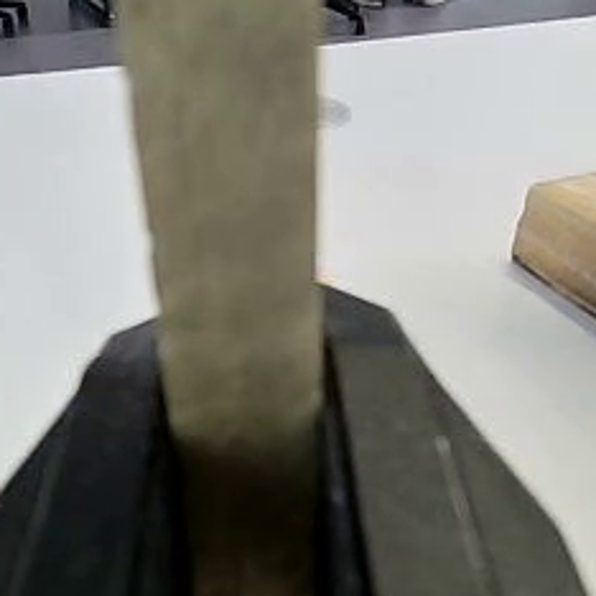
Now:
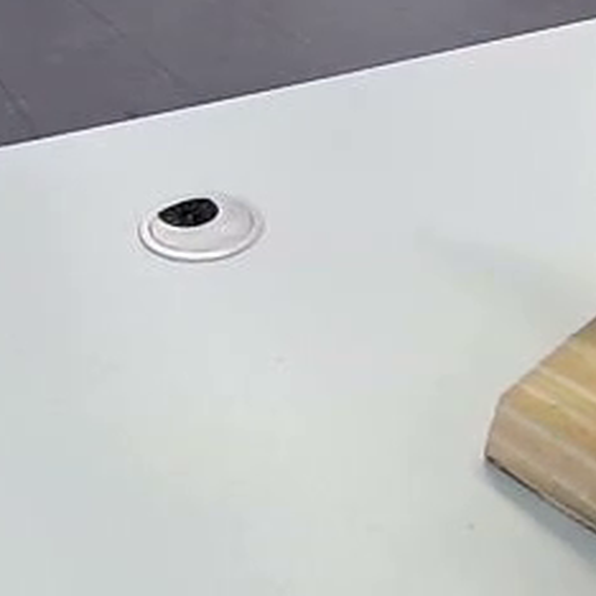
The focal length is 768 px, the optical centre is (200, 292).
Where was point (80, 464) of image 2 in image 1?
hidden
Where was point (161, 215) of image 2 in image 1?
hidden
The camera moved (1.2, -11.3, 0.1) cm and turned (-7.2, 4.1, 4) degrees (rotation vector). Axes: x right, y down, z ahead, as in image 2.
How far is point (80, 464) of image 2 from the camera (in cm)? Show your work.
Match in image 1: hidden, so can't triangulate
Depth by eye ≈ 28.5 cm
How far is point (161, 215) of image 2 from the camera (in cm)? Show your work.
Match in image 1: hidden, so can't triangulate
Depth by eye ≈ 42.5 cm
